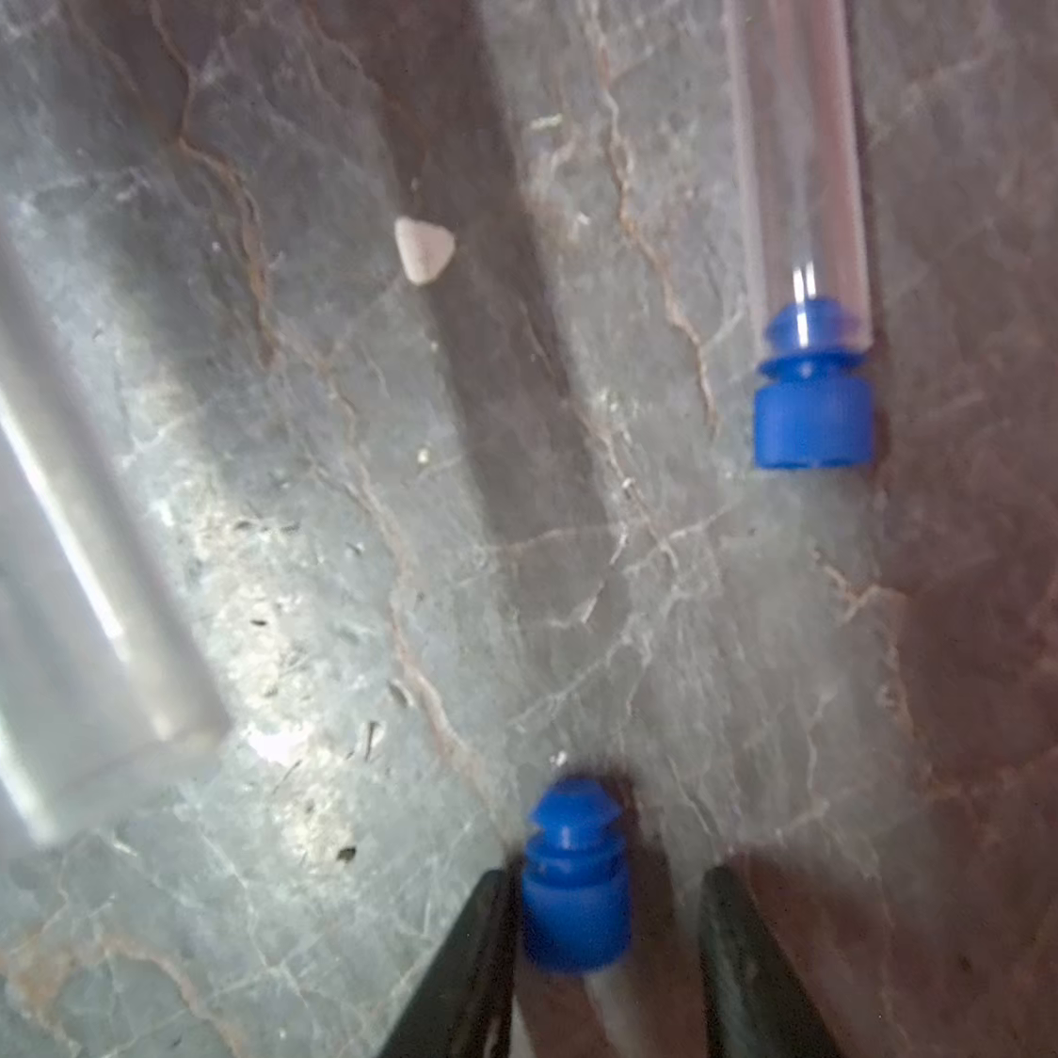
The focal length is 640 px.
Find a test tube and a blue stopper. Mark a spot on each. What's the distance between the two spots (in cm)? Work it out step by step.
Test tube: pixel (790, 37), depth ≈ 9.1 cm
Blue stopper: pixel (576, 873), depth ≈ 8.9 cm
Gap in the image plane ≈ 11.5 cm
Depth gap = 9.1 - 8.9 = 0.2 cm
Total distance = sqrt(gap in the image plane^2 + depth gap^2) = sqrt(11.5^2 + 0.2^2) = 11.5 cm
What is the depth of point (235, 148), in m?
0.09
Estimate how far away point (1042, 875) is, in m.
0.10
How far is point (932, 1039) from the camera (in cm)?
10.2
